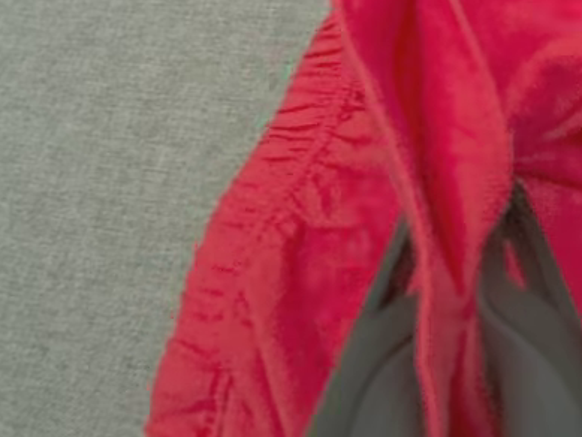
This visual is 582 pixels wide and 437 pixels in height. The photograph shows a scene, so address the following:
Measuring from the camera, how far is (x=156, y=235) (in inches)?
8.16

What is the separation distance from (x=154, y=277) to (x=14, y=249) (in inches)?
1.80

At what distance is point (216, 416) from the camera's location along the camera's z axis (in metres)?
0.153

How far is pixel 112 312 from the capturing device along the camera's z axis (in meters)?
0.205

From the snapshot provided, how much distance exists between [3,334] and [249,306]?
9.5cm

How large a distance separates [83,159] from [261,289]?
0.100 metres

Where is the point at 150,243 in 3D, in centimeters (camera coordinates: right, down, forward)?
(-3.6, 0.6, 20.7)

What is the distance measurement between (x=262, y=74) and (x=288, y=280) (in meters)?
0.086

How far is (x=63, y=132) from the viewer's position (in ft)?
0.756

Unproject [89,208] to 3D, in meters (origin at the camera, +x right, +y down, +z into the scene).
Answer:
(-0.054, -0.003, 0.218)

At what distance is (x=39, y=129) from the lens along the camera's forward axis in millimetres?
234

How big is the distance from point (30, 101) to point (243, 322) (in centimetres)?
12.6

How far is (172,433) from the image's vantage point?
15.8 centimetres

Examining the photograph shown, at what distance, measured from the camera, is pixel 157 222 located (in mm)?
208

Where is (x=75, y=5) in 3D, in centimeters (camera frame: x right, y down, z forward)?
(-6.8, -6.9, 24.7)

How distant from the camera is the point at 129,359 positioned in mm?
199

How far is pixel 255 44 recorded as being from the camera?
217 mm
